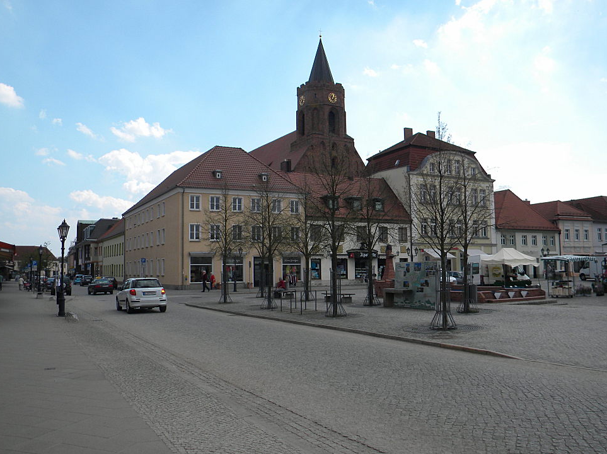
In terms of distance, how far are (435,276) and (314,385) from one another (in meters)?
13.3

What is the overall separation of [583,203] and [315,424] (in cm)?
8123

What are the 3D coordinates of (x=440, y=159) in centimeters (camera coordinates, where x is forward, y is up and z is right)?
(2087, 264, 535)

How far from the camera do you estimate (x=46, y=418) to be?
6310 mm

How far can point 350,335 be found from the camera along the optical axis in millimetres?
15101

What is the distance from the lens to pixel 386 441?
554 centimetres

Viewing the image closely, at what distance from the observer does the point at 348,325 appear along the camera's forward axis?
17.1m

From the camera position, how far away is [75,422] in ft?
20.3

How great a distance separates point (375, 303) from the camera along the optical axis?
84.4 ft

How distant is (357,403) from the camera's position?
23.1 ft

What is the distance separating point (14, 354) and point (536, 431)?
10.3 m

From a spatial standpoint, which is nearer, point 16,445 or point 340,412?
point 16,445

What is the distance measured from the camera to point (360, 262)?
5538 cm

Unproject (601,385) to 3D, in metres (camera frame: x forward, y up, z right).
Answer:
(7.93, -2.37, 4.45)

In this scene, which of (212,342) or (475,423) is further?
(212,342)

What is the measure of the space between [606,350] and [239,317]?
13.9 meters

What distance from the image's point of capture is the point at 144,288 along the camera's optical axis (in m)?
25.0

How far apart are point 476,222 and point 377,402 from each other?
19.6 metres

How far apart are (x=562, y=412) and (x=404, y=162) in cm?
5323

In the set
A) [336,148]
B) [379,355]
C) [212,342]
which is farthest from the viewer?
[336,148]

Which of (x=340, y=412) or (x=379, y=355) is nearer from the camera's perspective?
(x=340, y=412)

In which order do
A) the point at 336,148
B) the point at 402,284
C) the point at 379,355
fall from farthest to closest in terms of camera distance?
the point at 336,148 > the point at 402,284 > the point at 379,355

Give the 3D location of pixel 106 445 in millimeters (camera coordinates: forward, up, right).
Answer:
(5356, -2199, -1977)
